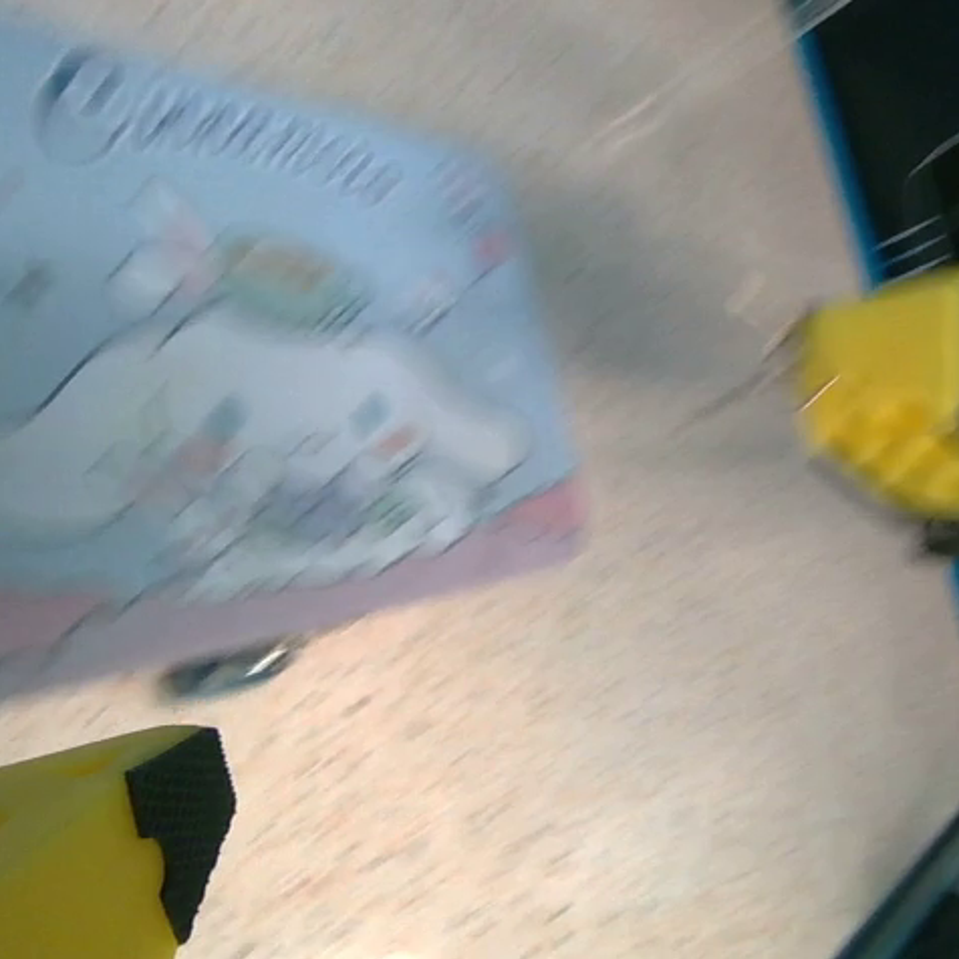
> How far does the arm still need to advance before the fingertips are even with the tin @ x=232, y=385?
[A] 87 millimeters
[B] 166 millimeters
[A]
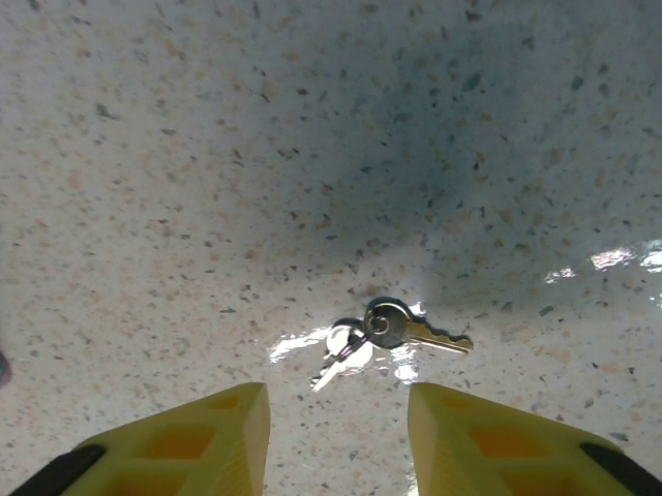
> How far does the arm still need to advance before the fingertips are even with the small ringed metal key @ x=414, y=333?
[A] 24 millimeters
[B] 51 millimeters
[A]
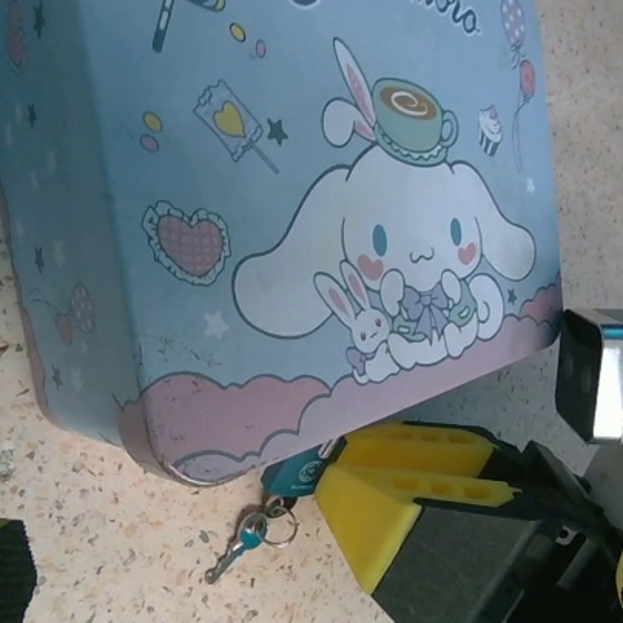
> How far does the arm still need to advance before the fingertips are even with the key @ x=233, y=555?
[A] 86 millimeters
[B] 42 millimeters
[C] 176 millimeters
[A]
